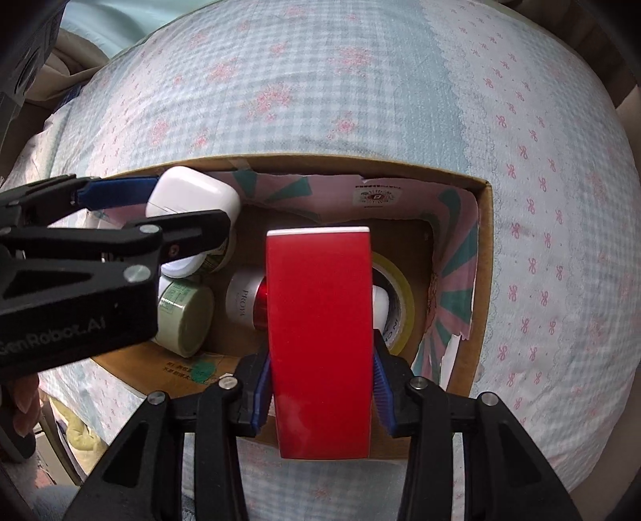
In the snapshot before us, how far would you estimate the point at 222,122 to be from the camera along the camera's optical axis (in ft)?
0.712

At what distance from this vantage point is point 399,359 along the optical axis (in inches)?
3.38

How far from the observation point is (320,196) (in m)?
0.146

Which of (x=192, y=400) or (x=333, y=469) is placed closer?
(x=192, y=400)

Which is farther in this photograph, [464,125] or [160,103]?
[160,103]

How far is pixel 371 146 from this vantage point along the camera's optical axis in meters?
0.193

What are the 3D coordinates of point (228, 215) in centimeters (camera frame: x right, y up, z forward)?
(-4.6, 3.0, 11.6)

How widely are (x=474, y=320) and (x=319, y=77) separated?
0.261 meters

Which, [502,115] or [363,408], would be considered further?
[502,115]

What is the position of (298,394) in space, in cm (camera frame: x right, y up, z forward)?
(-0.9, -4.7, 8.8)

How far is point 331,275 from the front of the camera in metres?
0.086

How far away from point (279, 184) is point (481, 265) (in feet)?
0.393

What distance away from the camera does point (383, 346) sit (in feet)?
0.309

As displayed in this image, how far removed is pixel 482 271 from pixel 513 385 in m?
0.189

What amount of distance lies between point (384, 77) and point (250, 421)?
0.291 meters

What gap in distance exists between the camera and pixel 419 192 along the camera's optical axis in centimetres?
12.7

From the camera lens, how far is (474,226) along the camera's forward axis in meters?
0.110
